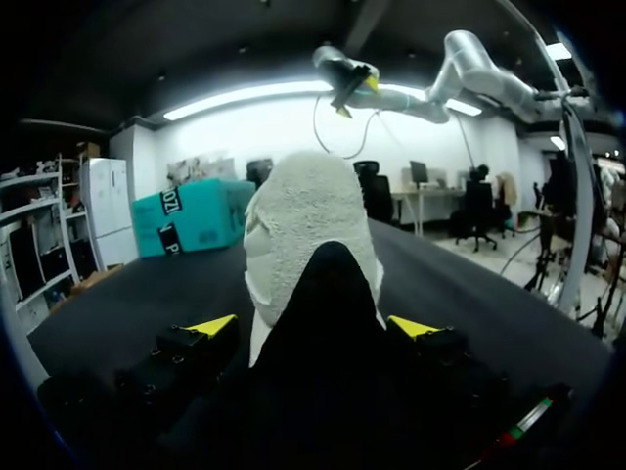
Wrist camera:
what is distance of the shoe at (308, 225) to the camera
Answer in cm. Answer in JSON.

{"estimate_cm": 8}

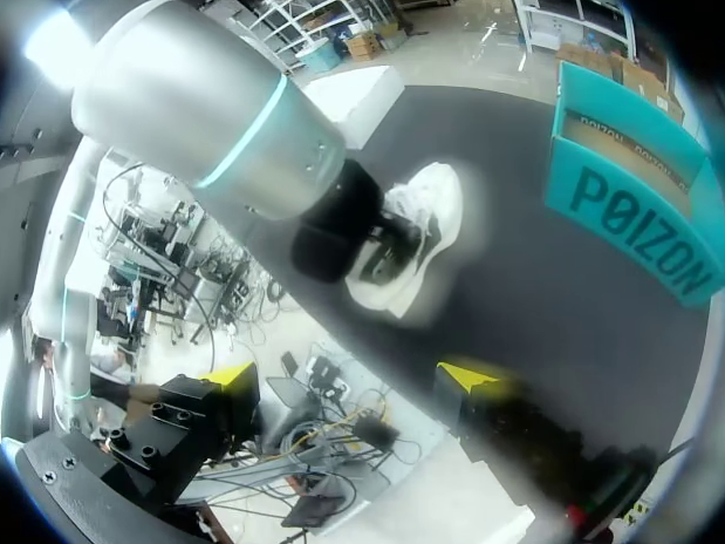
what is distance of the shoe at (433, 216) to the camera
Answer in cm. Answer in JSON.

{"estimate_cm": 36}

